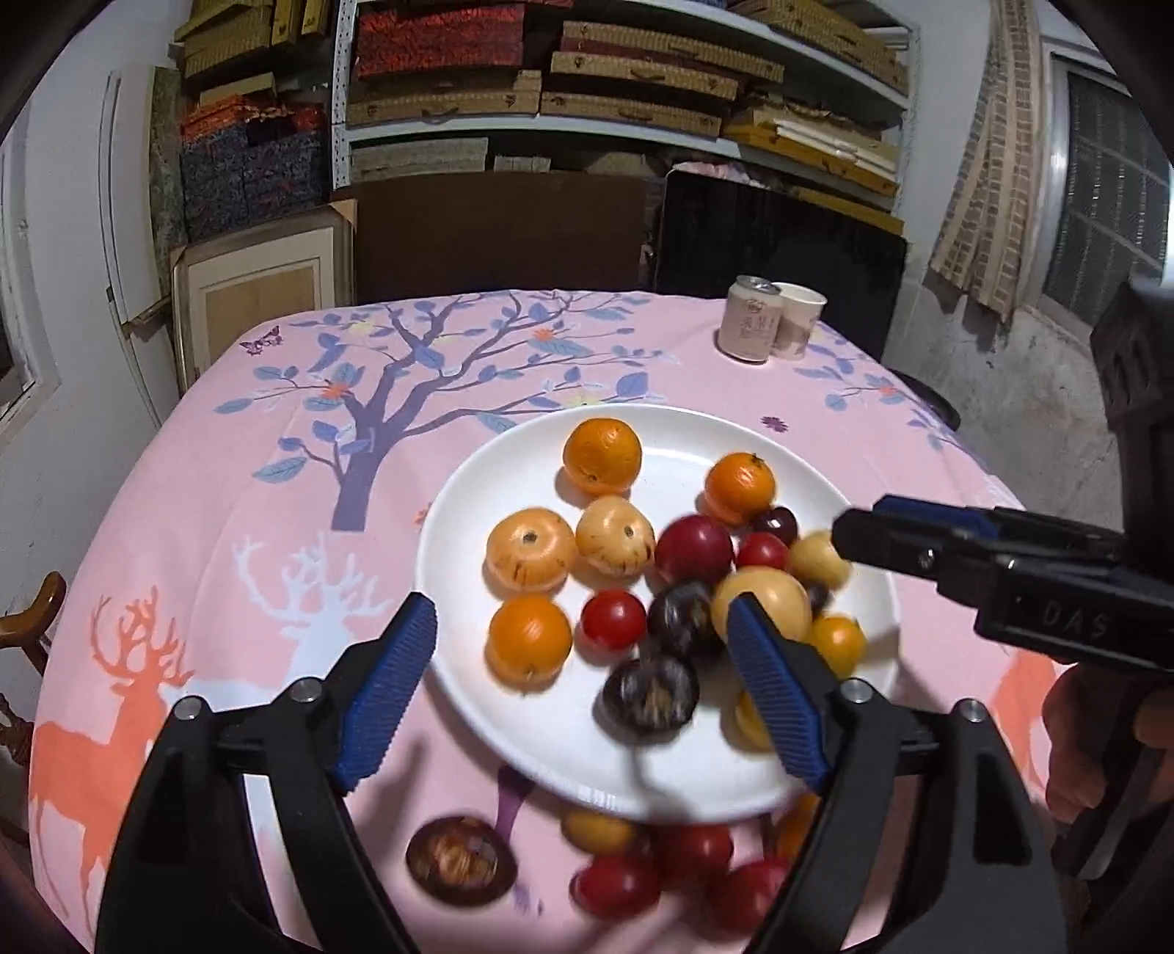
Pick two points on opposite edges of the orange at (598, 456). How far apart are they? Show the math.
True size ≈ 4.5 cm
Edge pixels: (563, 456), (641, 456)
Size in pixels = 641 - 563 = 78 px
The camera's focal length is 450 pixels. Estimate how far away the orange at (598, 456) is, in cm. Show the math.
Distance from the camera = focal length * true size / size in pixels = 450 * 4.5 / 78 = 26.0 cm
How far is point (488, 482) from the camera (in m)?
0.255
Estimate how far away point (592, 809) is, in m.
0.134
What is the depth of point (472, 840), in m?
0.123
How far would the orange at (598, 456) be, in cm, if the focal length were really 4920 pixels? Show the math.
Distance from the camera = focal length * true size / size in pixels = 4920 * 4.5 / 78 = 283.8 cm
